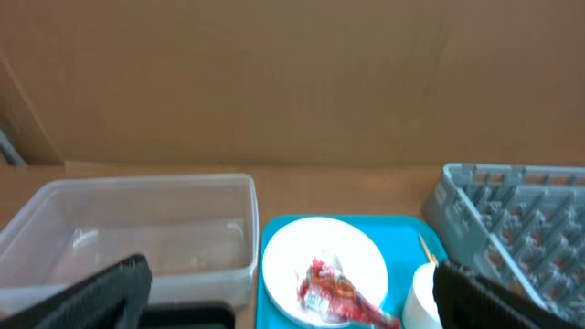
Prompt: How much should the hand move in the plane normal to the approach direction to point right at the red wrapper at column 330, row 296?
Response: 48 millimeters to the right, 252 millimeters down

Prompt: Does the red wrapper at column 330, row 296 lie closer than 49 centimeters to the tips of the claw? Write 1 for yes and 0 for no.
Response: 1

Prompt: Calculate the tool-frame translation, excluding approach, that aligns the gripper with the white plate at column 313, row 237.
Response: 34 millimeters to the right, 258 millimeters down

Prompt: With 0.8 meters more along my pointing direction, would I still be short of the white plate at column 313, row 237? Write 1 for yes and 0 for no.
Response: 0

